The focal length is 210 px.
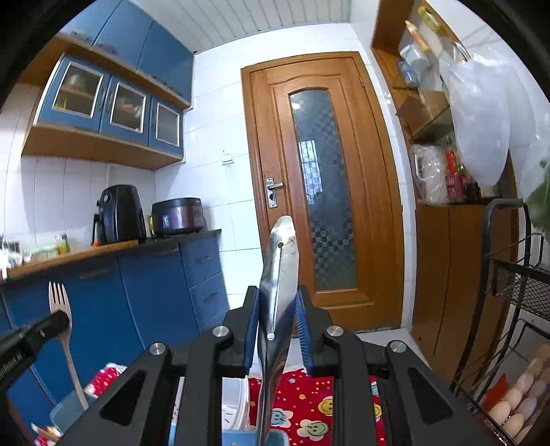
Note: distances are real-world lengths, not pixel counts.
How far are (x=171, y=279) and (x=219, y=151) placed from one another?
873 millimetres

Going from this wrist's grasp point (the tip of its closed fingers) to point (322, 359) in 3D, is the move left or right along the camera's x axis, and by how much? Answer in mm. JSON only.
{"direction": "right", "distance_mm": 17}

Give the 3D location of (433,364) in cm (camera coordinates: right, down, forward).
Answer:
(74.8, 59.6, 64.9)

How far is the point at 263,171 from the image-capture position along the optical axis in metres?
1.228

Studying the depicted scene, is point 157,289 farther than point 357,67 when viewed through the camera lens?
No

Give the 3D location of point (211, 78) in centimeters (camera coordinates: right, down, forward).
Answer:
(-48.9, -122.6, 121.5)

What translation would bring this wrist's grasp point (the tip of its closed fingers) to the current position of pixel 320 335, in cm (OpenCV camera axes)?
(1.8, 0.4, -4.8)

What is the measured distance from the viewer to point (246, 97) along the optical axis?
118.4cm

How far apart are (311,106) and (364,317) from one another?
137.7 cm

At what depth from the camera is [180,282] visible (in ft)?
3.006

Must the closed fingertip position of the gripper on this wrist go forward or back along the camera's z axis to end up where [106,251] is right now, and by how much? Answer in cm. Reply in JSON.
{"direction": "forward", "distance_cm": 38.9}

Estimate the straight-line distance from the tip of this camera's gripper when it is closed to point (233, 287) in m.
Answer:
1.300

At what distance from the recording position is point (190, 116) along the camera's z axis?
128.2 centimetres

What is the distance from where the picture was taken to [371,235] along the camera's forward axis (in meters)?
1.143

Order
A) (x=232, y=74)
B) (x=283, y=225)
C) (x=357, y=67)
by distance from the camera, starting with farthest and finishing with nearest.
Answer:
(x=232, y=74) → (x=357, y=67) → (x=283, y=225)

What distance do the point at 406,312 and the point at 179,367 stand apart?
1444mm

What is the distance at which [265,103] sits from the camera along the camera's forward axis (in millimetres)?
1169

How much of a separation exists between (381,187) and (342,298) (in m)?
0.712

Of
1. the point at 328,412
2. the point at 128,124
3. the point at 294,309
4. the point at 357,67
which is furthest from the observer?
the point at 357,67

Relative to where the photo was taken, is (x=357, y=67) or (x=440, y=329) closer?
(x=440, y=329)

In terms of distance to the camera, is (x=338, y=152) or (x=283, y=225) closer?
(x=283, y=225)

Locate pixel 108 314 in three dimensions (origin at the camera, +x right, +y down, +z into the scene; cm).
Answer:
(-54.8, 24.9, 49.7)

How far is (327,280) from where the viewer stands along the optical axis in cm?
123.8

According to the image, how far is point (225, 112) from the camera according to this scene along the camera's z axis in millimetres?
1234

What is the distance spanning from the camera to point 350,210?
1160 mm

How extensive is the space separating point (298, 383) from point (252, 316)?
0.823 ft

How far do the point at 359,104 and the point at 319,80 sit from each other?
31.2 centimetres
